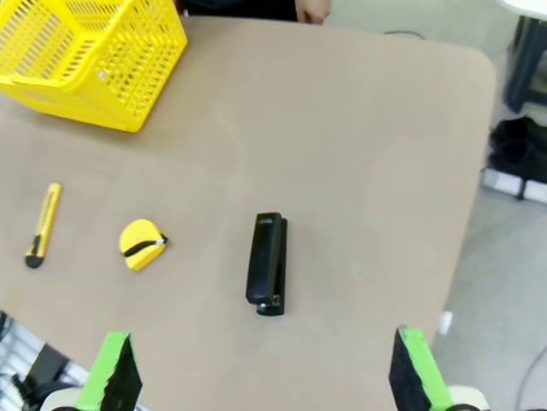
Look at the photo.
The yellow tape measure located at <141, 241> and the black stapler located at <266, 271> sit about 0.191 m from each other.
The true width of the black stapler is 0.040 m.
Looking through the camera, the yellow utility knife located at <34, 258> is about 0.682 m away.
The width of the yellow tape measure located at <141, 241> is 0.061 m.
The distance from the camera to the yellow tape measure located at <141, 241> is 0.613 m.
